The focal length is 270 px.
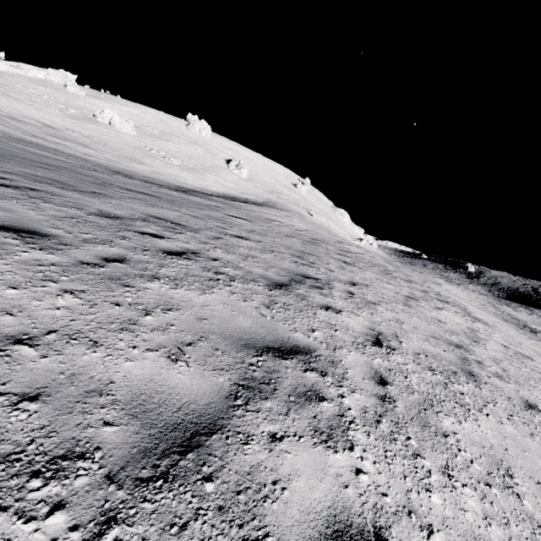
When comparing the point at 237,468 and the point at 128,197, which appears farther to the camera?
the point at 128,197

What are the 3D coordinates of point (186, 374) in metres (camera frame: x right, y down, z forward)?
(-0.74, 0.91, 2.37)

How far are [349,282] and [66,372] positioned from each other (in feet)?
26.2

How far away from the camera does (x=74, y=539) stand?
1193mm

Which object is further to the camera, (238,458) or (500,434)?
(500,434)

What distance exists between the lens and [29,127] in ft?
102

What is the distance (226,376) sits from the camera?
253 centimetres

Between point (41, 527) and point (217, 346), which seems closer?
point (41, 527)

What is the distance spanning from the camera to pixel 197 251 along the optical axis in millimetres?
5949

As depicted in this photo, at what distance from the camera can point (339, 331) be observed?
4559 millimetres

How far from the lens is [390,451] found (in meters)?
2.43

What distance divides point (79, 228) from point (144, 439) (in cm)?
433

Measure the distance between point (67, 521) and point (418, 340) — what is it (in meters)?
6.40

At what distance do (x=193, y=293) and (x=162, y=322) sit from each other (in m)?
0.97

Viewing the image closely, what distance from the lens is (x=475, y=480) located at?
2551 millimetres

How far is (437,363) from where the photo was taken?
5.09 meters

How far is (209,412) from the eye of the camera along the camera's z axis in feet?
6.85

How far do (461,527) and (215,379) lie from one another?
2.18m

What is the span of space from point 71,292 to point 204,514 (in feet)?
8.25

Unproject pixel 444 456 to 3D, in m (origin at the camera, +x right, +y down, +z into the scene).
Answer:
(1.73, 1.84, 2.69)

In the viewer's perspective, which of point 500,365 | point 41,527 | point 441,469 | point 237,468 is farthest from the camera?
point 500,365

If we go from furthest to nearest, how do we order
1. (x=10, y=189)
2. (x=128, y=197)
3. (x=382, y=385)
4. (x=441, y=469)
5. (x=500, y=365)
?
(x=128, y=197) → (x=500, y=365) → (x=10, y=189) → (x=382, y=385) → (x=441, y=469)

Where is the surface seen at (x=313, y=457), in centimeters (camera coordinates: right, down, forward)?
(32, 141, 204)
